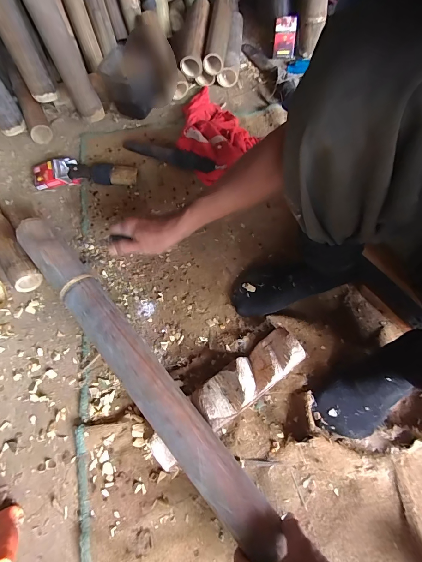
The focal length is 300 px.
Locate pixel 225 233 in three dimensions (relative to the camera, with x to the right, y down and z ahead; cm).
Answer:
(3.3, -10.9, 69.4)

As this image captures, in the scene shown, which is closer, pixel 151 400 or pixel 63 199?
pixel 151 400

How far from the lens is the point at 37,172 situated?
743 mm

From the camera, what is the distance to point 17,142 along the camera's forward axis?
807mm

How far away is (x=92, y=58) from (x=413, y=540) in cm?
126.6

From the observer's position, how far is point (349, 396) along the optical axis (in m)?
0.515

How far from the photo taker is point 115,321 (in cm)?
51.0

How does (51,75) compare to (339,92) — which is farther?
(51,75)

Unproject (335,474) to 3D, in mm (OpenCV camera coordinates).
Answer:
(204, 316, 495)

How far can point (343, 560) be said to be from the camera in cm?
45.4

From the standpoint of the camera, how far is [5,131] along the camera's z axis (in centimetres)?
79.0

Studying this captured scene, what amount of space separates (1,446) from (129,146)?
0.698m

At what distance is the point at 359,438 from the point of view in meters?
0.510

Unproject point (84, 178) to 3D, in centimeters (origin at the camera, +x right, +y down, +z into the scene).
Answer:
(-31.1, -25.1, 74.4)

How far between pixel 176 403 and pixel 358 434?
1.020ft

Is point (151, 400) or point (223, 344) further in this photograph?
point (223, 344)

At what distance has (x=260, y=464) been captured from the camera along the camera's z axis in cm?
50.8

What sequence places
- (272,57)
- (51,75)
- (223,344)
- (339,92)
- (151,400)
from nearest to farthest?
1. (339,92)
2. (151,400)
3. (223,344)
4. (51,75)
5. (272,57)

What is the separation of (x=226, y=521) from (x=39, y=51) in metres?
1.033

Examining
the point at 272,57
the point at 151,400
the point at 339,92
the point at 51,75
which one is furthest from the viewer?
the point at 272,57

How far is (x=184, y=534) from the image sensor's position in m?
0.474

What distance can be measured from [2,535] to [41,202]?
641 millimetres

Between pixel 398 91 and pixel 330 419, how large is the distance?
490mm
